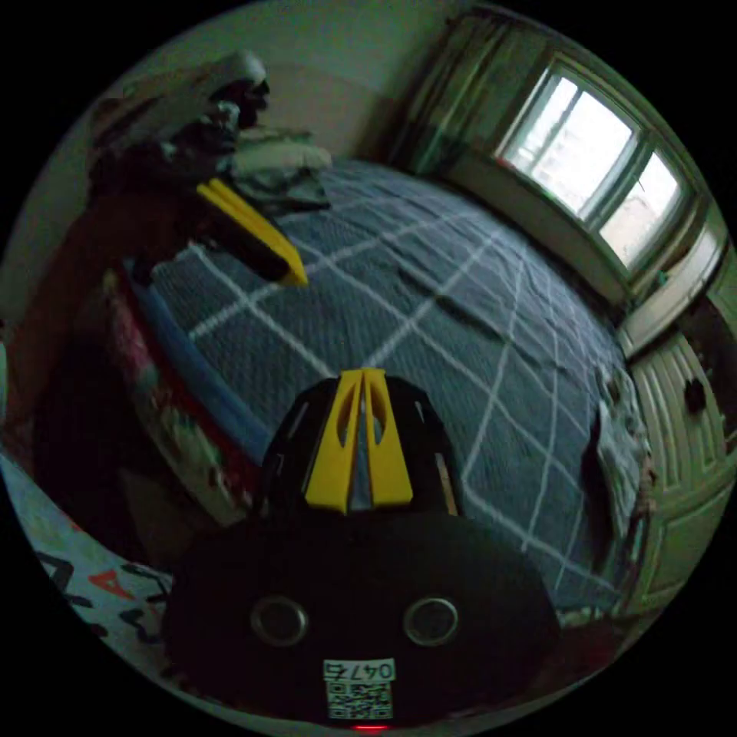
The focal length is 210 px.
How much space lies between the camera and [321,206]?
0.58 m

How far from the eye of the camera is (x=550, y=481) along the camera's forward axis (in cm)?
37.6

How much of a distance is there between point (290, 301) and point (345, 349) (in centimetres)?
14.2

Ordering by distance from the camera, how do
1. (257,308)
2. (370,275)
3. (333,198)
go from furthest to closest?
(333,198) → (370,275) → (257,308)

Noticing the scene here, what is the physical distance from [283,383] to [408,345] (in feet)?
0.80

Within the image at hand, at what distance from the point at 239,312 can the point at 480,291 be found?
690 mm

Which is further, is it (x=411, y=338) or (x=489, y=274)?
(x=489, y=274)

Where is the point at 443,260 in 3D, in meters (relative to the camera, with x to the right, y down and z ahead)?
(0.252, -0.381, 0.643)

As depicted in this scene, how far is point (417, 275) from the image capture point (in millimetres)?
545

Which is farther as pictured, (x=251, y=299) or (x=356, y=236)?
(x=356, y=236)

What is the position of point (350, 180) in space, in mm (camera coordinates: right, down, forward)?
(-93, -1005, 855)

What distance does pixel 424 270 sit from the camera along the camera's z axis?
1.872 feet

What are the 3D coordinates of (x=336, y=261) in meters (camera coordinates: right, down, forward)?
(-0.076, -0.268, 0.471)

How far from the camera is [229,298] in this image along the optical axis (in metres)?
0.33

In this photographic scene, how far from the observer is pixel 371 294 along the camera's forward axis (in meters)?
0.45

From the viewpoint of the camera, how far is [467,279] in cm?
63.4

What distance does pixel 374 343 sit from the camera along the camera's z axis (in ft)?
1.29

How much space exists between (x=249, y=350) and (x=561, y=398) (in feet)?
2.80

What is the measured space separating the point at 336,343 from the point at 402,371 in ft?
0.42

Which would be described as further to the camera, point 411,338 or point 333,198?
point 333,198

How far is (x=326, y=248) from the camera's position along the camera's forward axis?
487 mm

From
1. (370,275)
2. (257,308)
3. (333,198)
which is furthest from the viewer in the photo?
(333,198)

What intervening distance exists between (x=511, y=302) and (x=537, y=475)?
61.0 centimetres
